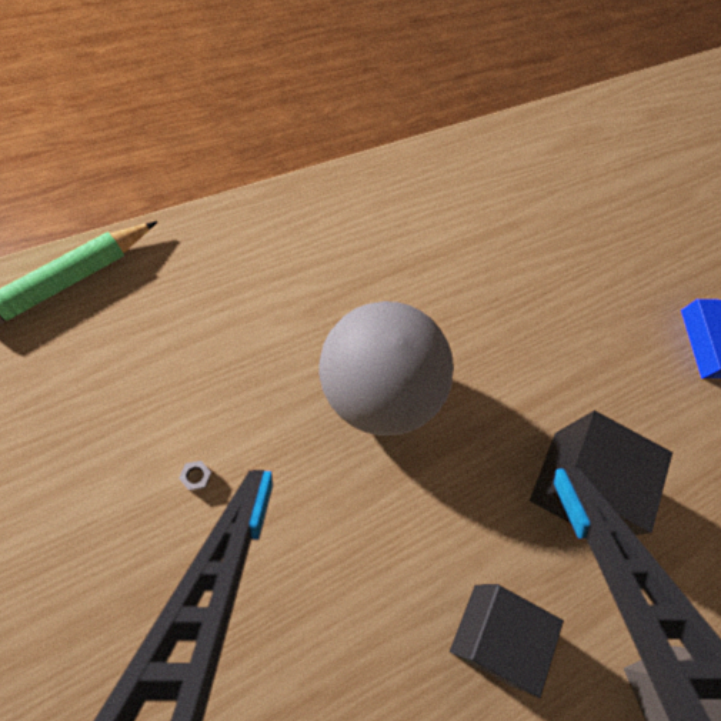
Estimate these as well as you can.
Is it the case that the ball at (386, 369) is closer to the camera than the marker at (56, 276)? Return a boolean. true
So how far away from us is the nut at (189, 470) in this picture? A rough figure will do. roughly 11 inches
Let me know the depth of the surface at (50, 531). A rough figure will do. roughly 10 inches
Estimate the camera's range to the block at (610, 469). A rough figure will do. roughly 10 inches
